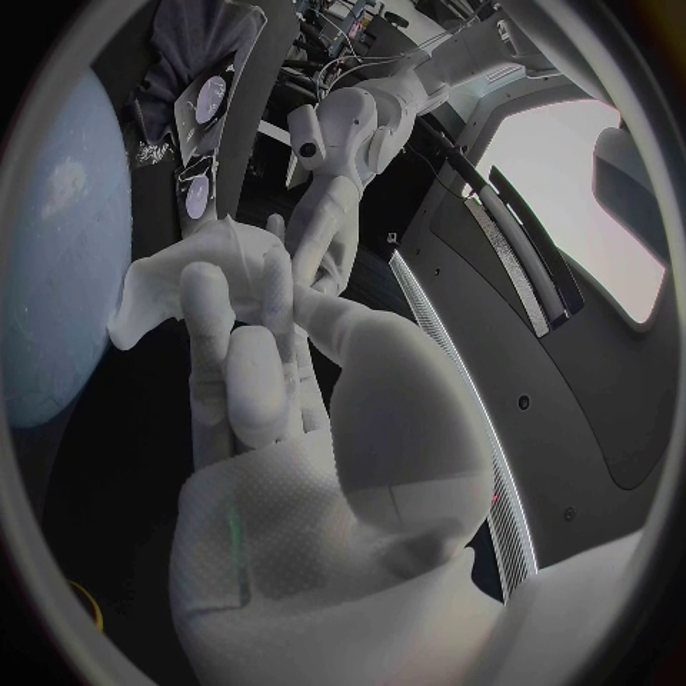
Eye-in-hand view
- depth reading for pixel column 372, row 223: 2.43 meters.
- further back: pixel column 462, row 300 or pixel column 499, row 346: Pixel column 462, row 300.
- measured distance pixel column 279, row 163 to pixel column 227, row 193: 2.18 meters.
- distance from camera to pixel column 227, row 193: 0.46 meters.
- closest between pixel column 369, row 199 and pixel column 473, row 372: Pixel column 473, row 372.
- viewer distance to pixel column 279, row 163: 2.00 meters.
